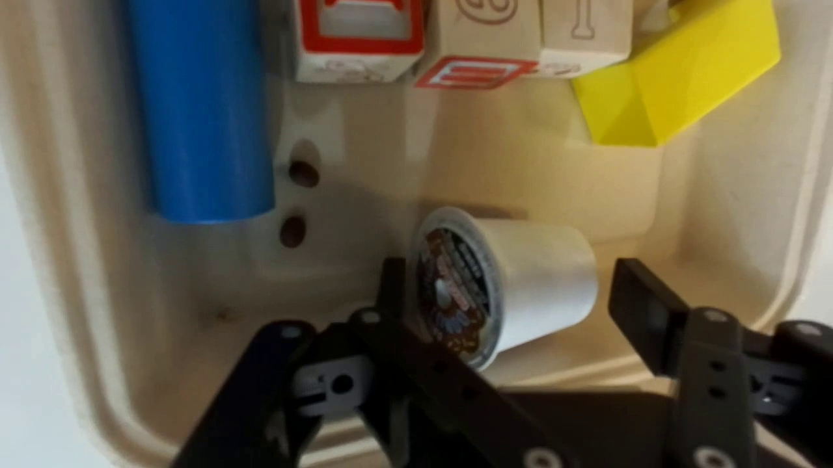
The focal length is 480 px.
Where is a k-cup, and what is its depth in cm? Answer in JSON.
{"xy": [539, 279], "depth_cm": 13.0}
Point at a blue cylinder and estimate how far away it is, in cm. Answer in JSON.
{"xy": [205, 117], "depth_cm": 11.5}
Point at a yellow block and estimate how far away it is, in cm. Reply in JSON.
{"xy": [677, 78], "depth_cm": 14.9}
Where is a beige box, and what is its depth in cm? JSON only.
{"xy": [798, 260], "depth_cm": 18.1}
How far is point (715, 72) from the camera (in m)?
0.154
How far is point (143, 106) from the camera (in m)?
0.116
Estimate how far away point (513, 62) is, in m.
0.130
